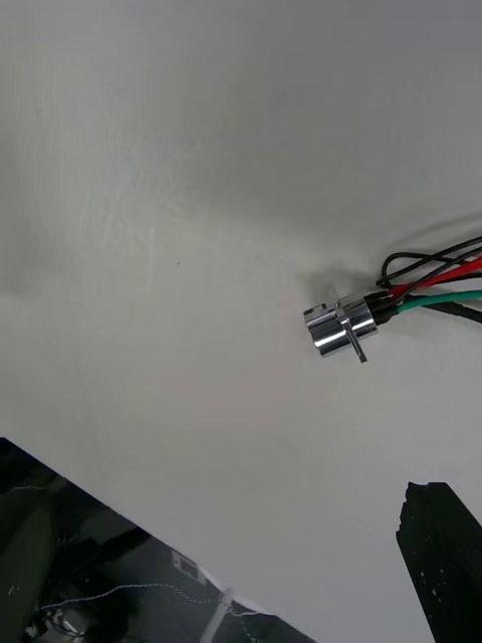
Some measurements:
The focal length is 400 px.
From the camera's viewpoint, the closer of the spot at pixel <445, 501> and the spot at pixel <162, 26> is the spot at pixel <445, 501>.
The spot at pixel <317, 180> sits 192 millimetres from the camera.
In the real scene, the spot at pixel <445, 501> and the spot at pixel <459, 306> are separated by 108 millimetres, point to point.
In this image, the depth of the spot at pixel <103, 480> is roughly 418 millimetres.
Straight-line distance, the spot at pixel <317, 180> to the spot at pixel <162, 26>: 115 millimetres.
